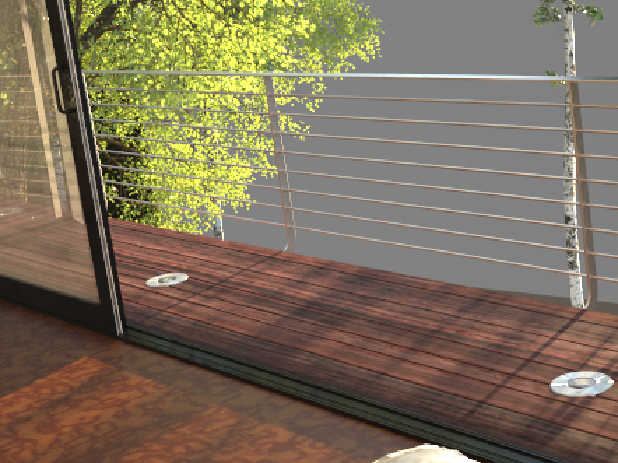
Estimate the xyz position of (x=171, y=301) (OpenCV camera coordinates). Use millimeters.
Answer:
(-532, 269, 4847)

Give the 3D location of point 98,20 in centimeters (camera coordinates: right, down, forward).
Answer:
(-289, -291, 1706)

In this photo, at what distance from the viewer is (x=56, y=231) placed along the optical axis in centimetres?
470

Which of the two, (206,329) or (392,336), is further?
(206,329)

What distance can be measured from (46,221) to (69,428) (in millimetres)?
1214

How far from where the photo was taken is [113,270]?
4.56 m

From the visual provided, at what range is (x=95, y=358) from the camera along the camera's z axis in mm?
4335

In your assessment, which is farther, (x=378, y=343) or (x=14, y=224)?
(x=14, y=224)

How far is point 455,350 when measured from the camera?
152 inches

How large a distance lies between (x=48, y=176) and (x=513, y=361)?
1.93 meters

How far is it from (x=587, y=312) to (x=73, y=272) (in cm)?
191

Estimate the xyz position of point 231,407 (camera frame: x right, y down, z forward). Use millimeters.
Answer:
(-228, 520, 3709)

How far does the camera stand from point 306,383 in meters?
3.78

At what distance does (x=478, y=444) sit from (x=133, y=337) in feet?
5.45

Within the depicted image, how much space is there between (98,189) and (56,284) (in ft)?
1.74

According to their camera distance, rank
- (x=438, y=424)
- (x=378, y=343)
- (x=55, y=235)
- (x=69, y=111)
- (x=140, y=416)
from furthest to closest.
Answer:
1. (x=55, y=235)
2. (x=69, y=111)
3. (x=378, y=343)
4. (x=140, y=416)
5. (x=438, y=424)

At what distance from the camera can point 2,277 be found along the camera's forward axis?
205 inches

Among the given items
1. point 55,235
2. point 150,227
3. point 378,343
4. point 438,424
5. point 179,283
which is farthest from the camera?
point 150,227

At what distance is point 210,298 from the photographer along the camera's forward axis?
189 inches

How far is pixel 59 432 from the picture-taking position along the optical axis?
12.2 ft

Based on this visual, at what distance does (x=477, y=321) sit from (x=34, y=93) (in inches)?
71.2

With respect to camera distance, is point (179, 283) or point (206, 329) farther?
point (179, 283)

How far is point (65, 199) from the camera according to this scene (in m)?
4.57
